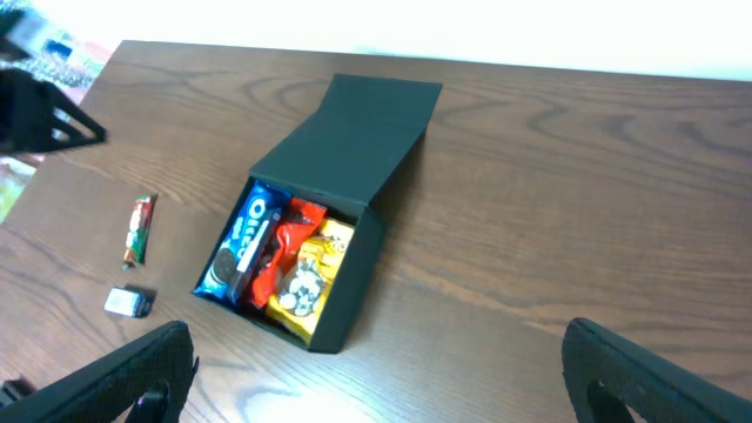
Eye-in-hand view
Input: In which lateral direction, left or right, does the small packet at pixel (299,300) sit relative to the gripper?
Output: left
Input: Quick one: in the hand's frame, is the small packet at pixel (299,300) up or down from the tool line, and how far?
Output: Down: 0.232 m
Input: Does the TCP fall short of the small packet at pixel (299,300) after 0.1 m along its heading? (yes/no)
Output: Yes
